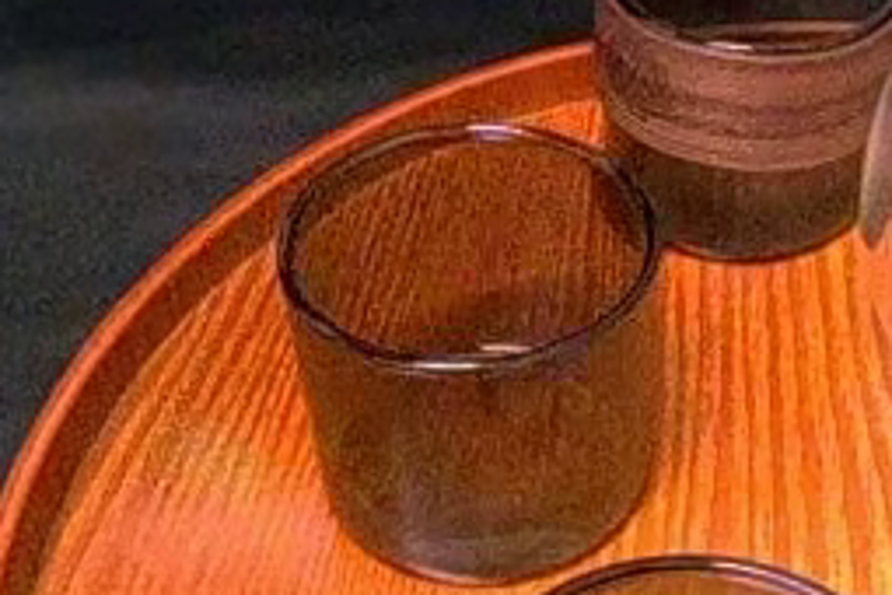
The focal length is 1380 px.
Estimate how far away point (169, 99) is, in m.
0.38
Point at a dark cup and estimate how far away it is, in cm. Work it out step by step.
Position in the image: (470, 271)
Opposite edges: (470, 127), (470, 579)
Span in the image = 579 - 127 = 452 px
Physical span ≈ 8.4 cm
Depth = focal length * physical span / span in the image = 1380 * 8.4 / 452 = 25.6 cm
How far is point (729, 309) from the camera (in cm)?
31.2
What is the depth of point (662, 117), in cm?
29.8
